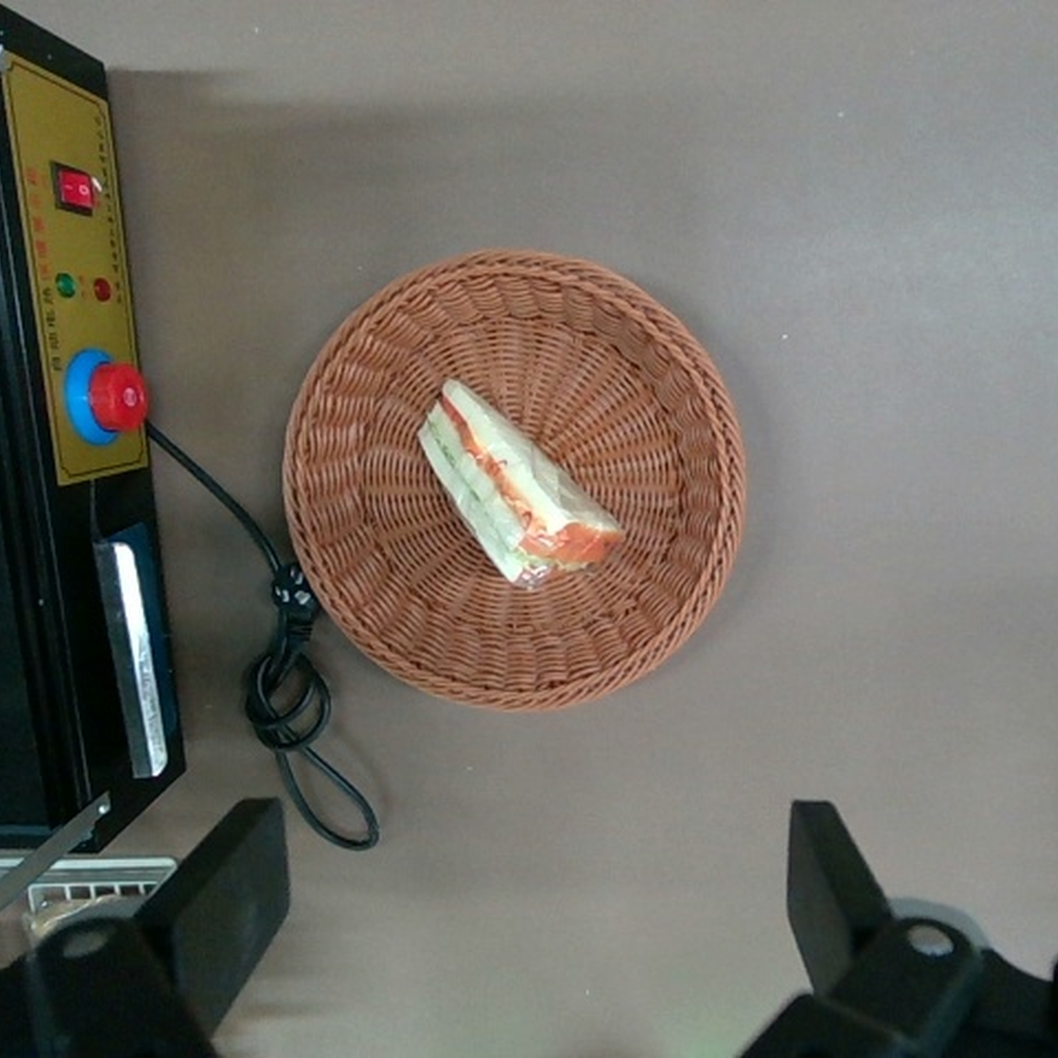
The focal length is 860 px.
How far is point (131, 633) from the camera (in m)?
0.513
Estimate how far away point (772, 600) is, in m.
0.606
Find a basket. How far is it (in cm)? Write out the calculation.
Pixel: (554, 340)
Endpoints: (285, 480), (743, 480)
Size in the image = 743 - 285 = 458 px
Actual size ≈ 28.7 cm
Depth = focal length · actual size / size in the image = 860 · 28.7 / 458 = 53.9 cm
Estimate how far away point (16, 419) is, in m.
0.462
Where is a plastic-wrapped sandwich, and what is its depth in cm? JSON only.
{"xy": [530, 516], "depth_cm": 47.3}
